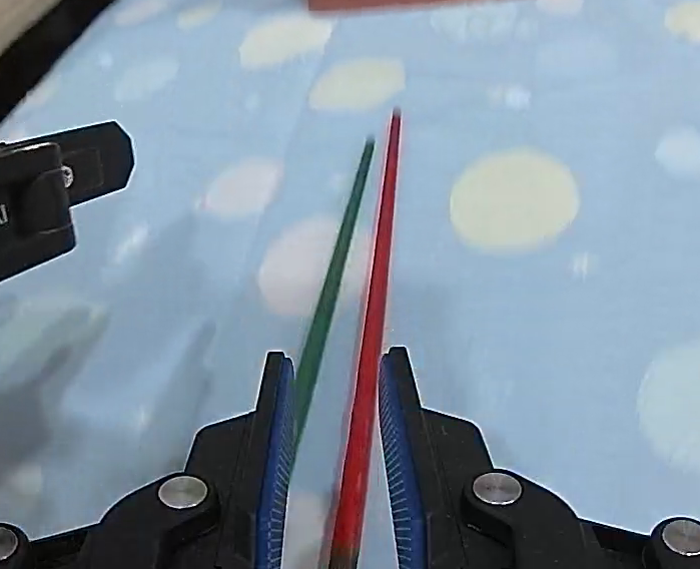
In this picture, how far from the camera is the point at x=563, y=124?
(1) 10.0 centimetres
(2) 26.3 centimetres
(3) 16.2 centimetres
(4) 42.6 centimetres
(2) 26.3 centimetres
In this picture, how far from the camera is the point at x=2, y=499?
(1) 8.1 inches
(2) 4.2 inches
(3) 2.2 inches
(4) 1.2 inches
(1) 8.1 inches
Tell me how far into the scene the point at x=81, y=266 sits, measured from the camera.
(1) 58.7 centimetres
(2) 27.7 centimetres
(2) 27.7 centimetres
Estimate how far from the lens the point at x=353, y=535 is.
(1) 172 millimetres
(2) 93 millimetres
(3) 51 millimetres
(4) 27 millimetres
(1) 172 millimetres
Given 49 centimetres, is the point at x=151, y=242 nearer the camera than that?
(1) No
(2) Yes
(2) Yes
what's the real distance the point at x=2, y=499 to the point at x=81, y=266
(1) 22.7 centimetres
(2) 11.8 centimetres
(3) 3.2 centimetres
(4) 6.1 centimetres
(2) 11.8 centimetres
